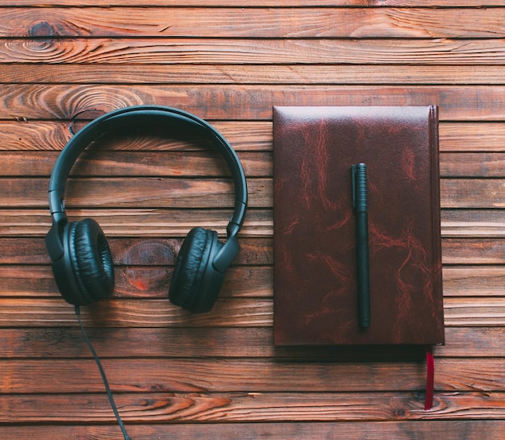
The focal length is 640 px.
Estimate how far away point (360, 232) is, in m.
0.57
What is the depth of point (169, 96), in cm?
60.4
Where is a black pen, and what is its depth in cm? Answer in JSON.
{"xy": [362, 241], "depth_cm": 57.3}
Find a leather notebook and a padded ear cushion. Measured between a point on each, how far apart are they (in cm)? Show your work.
Leather notebook: pixel (336, 223), depth: about 58.0 cm
Padded ear cushion: pixel (91, 260), depth: about 53.1 cm
Difference across the image: about 21.2 cm
Depth difference = 58.0 - 53.1 = 4.9 cm
Total distance = sqrt(difference across the image^2 + depth difference^2) = sqrt(21.2^2 + 4.9^2) = 21.8 cm
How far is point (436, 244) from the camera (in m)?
0.58
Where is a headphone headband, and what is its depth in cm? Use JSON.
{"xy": [147, 120], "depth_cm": 57.8}
